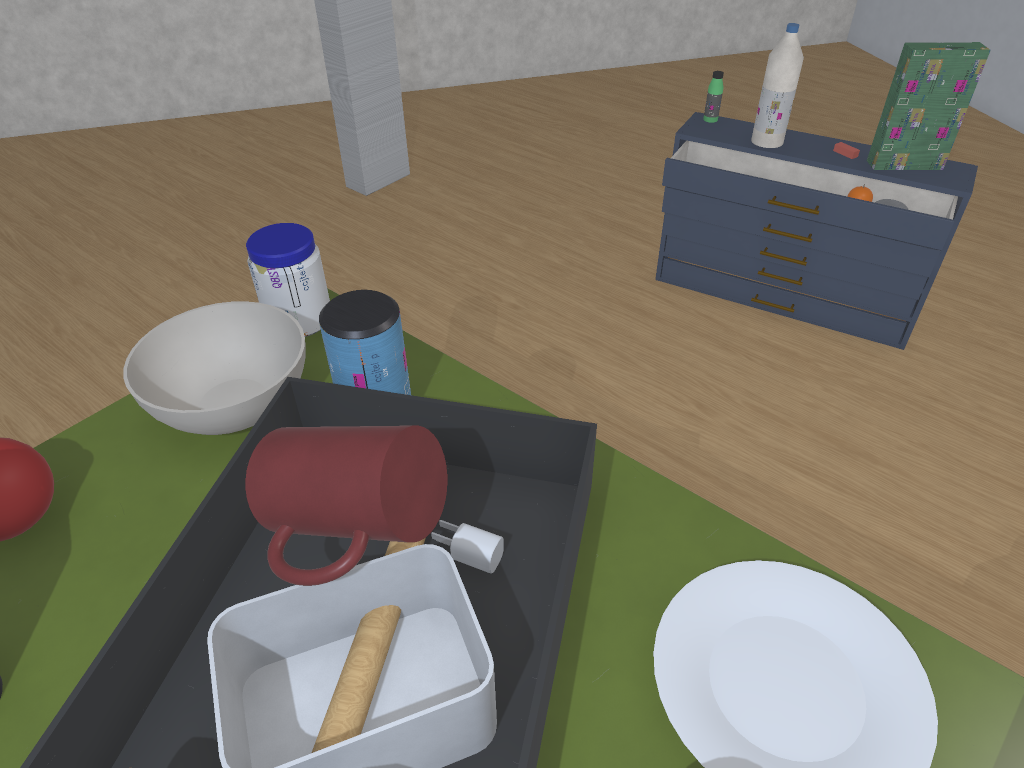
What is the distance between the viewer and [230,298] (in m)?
2.465

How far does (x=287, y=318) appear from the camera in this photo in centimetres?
71.3

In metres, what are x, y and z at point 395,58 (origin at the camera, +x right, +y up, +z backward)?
(-0.433, 1.210, -2.793)

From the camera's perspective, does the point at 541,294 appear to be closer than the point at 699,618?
No

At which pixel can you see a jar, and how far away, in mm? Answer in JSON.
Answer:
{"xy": [289, 272], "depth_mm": 729}

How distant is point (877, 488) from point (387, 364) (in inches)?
62.74

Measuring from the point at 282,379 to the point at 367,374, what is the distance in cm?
8.0

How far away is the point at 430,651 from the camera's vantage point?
516mm

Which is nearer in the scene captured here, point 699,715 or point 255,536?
point 699,715

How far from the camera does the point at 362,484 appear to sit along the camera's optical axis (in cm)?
45.3

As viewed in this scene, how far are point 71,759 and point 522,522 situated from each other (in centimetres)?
32.8

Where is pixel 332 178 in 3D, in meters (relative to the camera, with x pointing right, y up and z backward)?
(-0.739, 0.847, -3.095)

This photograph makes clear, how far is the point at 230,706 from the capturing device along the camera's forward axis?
446mm

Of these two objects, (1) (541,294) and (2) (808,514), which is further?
(1) (541,294)

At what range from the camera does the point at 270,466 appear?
49.1 centimetres

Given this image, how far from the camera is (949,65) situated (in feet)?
5.938

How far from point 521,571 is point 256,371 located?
0.346 m

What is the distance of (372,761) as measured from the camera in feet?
1.385

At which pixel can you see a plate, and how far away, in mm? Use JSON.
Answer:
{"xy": [790, 674], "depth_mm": 503}
